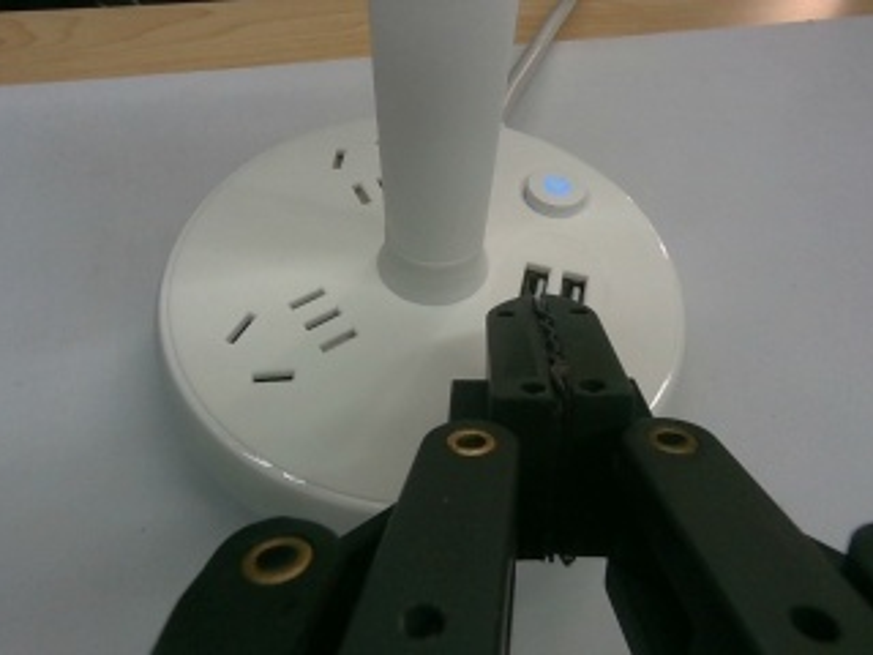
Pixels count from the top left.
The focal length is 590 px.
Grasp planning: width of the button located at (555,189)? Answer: 1.6 cm
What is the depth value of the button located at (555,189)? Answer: 14.9 cm
